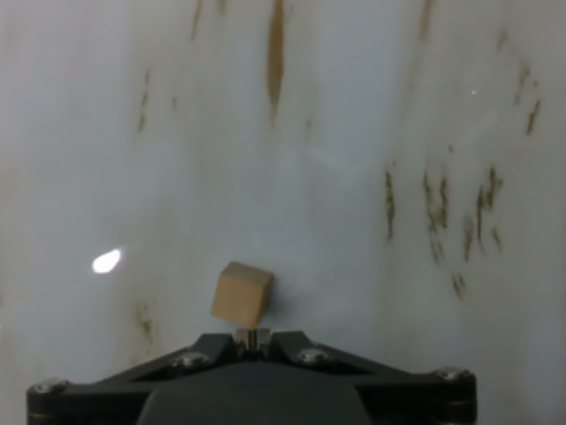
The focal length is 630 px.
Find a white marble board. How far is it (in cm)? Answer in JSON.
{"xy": [484, 87], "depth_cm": 24.7}
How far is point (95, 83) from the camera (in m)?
0.285
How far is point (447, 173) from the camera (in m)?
0.253
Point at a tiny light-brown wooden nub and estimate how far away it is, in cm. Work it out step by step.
Position in the image: (241, 295)
Opposite edges: (235, 322), (249, 265)
Size in pixels = sqrt((249 - 235)**2 + (322 - 265)**2) = 59 px
True size ~ 2.5 cm
Depth = focal length * true size / size in pixels = 630 * 2.5 / 59 = 26.7 cm
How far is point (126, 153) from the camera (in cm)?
28.5
